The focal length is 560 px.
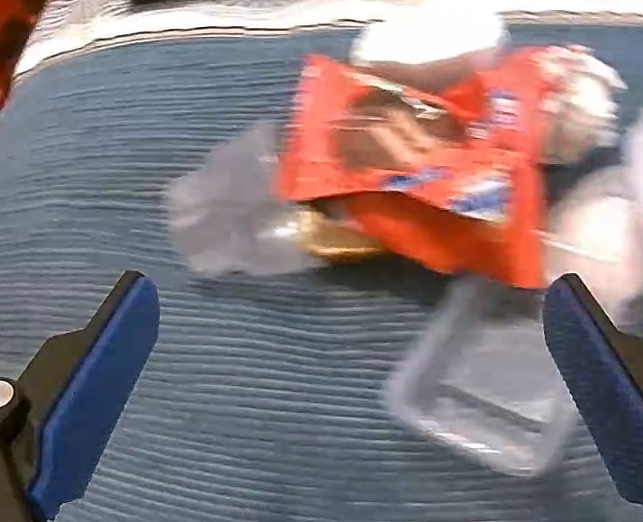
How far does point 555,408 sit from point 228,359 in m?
0.122

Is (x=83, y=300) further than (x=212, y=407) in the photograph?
Yes

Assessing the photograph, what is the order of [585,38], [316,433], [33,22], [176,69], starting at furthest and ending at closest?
[33,22], [176,69], [585,38], [316,433]

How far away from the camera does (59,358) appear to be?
8.5cm

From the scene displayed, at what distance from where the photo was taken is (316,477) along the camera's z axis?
189mm

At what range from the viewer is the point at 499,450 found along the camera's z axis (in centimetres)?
18.0

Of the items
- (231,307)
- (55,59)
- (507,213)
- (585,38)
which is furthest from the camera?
(55,59)

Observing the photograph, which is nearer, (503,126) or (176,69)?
(503,126)

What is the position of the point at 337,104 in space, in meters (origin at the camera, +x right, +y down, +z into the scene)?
(0.006, -0.060, 0.208)

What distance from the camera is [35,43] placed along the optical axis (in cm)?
40.7

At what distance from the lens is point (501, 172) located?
0.582ft

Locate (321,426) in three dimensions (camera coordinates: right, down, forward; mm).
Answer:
(-1, 61, 197)

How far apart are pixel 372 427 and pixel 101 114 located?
0.234m

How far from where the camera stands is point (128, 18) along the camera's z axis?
1.186 feet

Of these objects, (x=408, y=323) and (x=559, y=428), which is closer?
(x=559, y=428)

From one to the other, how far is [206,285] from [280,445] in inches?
3.06

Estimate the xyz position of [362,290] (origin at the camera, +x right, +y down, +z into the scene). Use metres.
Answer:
(0.016, 0.012, 0.226)

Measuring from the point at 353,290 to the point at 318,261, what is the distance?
1.8 centimetres

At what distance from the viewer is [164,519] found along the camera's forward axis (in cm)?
18.5

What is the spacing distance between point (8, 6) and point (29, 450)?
59.44 inches

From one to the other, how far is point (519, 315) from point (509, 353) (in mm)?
16

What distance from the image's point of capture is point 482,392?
19.2 cm

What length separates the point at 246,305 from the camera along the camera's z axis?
228 millimetres
